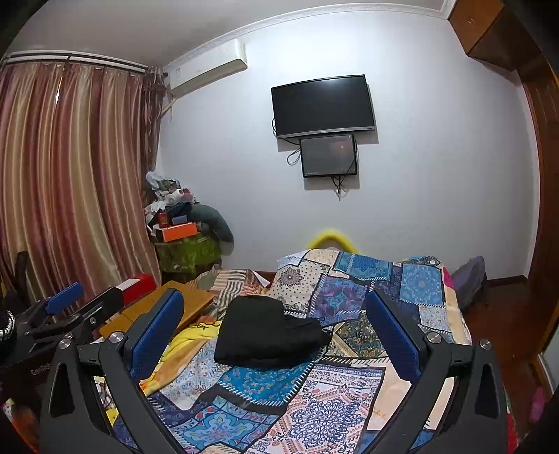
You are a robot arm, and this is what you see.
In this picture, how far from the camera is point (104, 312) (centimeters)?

~11.0 centimeters

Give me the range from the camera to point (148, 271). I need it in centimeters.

~156.5 centimeters

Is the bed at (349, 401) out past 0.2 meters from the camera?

yes

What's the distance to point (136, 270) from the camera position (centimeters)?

~149.6 centimeters

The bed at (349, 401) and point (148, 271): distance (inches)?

~68.4 inches

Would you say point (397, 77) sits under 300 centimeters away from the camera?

yes

